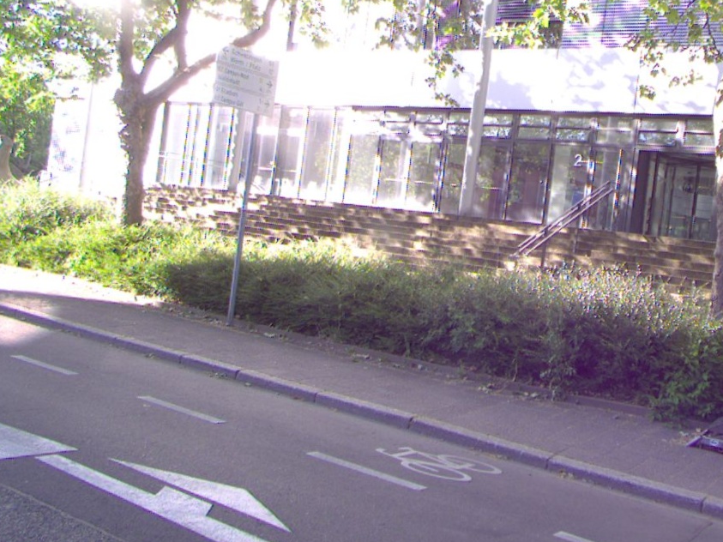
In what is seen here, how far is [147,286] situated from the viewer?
1329 centimetres

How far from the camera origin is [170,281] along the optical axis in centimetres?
1288

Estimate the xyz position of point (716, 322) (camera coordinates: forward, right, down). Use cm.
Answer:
(816, 359, 51)

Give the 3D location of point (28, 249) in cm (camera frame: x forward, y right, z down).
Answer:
(1504, -544, -36)

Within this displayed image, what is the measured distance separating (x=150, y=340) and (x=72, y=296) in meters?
3.41

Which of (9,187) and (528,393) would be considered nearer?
(528,393)

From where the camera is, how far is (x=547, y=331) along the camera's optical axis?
9099 millimetres

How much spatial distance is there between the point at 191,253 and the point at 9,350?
14.8 ft

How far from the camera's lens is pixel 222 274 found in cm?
1275

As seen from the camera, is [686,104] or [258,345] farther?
[686,104]

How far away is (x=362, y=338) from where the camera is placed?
35.2 ft

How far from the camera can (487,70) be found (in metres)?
20.2

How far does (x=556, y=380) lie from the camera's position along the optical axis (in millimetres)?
8697

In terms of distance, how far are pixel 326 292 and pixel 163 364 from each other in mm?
2488

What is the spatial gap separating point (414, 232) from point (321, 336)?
9.05 metres

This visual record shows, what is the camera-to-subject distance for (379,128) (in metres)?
27.4

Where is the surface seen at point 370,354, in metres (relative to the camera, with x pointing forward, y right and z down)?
(10.37, 0.13, 0.98)

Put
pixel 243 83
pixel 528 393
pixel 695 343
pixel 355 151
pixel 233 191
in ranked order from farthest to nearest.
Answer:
1. pixel 355 151
2. pixel 233 191
3. pixel 243 83
4. pixel 528 393
5. pixel 695 343

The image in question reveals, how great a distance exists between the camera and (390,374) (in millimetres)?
9451

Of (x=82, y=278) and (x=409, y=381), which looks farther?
(x=82, y=278)

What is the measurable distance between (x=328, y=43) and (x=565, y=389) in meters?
9.65

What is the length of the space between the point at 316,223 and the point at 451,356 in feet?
40.2

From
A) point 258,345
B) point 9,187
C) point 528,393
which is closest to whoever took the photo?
point 528,393
